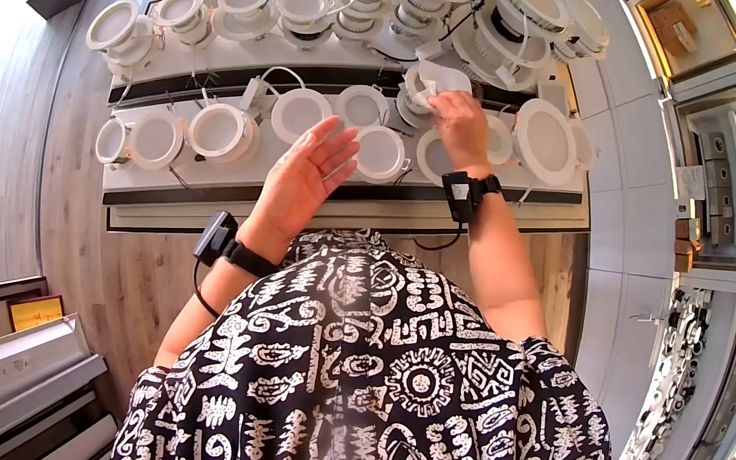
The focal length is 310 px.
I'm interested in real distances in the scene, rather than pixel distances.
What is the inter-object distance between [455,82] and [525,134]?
161mm

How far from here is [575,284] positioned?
167.4 centimetres

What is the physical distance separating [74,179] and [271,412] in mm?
1650

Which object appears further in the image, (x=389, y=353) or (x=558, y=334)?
(x=558, y=334)

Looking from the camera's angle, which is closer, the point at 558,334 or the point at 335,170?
the point at 335,170

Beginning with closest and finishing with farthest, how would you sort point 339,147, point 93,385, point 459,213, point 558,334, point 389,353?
point 389,353 < point 339,147 < point 459,213 < point 93,385 < point 558,334

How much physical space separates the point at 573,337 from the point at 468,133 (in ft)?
6.60

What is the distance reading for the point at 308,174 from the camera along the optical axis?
37.6 cm

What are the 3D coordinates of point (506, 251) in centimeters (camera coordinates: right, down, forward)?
(18.7, 2.9, 38.9)

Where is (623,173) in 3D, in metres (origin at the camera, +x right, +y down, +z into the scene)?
(1.523, -0.311, 1.337)

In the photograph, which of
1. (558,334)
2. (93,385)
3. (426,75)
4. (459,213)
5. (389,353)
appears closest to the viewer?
(389,353)

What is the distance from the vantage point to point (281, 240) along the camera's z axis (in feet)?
1.16

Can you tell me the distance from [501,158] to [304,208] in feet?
1.17

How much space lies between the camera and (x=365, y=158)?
1.773 ft

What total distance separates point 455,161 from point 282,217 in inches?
10.21

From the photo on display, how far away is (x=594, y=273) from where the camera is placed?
1565 millimetres

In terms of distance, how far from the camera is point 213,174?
434 millimetres

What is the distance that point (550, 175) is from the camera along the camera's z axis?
51.9 centimetres

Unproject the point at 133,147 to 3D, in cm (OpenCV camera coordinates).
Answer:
(-34.1, -12.1, 34.7)

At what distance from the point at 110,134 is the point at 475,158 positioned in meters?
0.61

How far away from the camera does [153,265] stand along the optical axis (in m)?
1.17

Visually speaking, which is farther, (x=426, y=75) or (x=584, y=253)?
(x=584, y=253)

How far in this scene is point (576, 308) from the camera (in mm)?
1707
